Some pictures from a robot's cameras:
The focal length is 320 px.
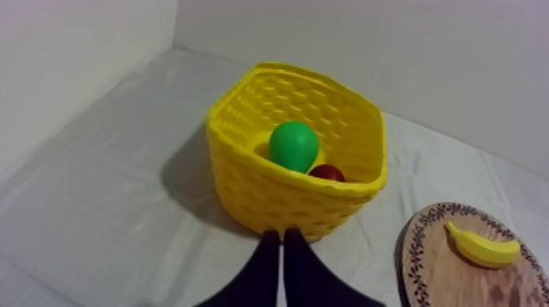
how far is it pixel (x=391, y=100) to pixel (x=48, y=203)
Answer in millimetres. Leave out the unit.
640

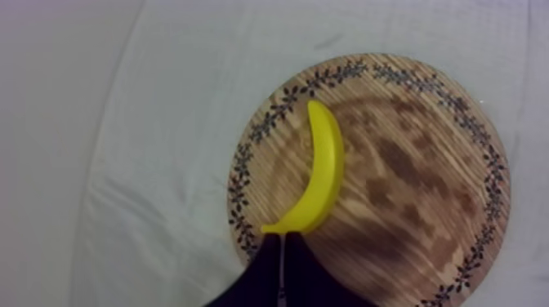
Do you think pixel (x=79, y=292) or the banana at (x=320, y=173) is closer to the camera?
banana at (x=320, y=173)

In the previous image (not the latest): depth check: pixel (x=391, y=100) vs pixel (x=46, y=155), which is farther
pixel (x=391, y=100)

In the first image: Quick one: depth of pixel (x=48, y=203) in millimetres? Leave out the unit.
283

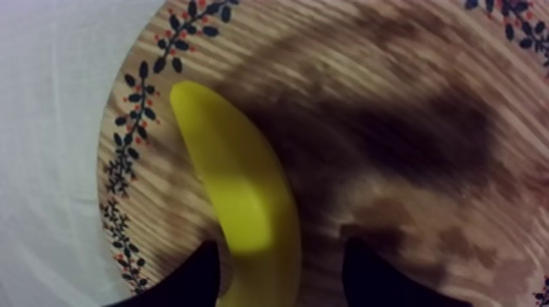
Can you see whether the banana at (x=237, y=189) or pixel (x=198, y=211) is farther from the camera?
pixel (x=198, y=211)

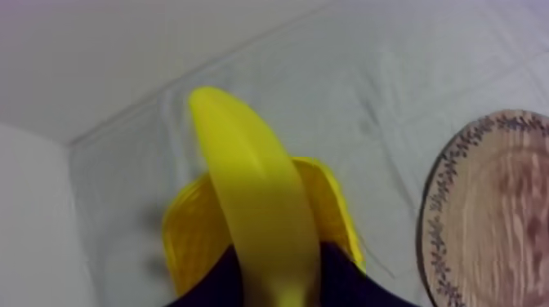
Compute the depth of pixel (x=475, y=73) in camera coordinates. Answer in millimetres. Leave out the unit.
377

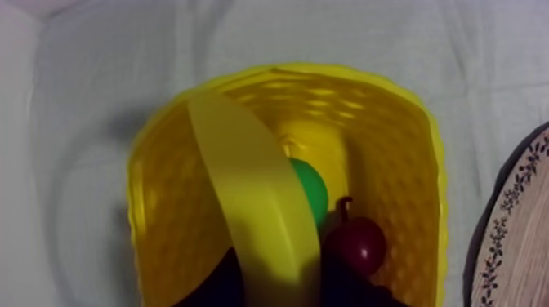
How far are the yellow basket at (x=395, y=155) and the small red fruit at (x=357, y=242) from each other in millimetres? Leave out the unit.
76

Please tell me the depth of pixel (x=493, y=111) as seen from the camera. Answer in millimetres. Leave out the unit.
259

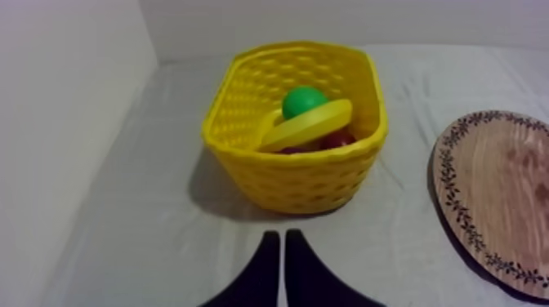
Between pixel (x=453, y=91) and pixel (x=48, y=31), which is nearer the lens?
pixel (x=48, y=31)

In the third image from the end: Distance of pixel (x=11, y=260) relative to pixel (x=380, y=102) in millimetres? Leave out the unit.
549

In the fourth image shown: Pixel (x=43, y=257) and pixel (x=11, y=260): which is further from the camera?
pixel (x=43, y=257)

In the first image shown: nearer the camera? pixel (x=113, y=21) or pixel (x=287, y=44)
pixel (x=113, y=21)

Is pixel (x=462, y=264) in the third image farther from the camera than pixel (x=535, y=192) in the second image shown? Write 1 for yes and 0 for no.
0

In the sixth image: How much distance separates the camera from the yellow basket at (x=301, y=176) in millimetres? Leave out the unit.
277

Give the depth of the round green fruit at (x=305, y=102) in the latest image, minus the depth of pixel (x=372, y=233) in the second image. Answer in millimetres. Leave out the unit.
66

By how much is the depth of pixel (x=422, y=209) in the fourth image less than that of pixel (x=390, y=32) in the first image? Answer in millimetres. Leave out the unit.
201

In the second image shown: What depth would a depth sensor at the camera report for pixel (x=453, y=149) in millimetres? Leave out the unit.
308

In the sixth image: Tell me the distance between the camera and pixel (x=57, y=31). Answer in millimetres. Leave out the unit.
360

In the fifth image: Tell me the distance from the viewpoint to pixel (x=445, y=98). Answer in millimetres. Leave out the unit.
268

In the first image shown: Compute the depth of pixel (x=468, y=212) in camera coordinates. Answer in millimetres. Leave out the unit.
427

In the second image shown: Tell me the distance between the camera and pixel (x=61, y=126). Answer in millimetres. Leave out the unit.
389

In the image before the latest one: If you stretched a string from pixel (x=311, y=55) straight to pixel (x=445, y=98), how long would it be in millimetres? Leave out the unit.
136

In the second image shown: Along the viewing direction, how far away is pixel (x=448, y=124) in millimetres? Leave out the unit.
309

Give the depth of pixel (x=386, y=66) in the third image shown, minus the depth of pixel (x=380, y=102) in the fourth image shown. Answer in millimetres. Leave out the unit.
-268

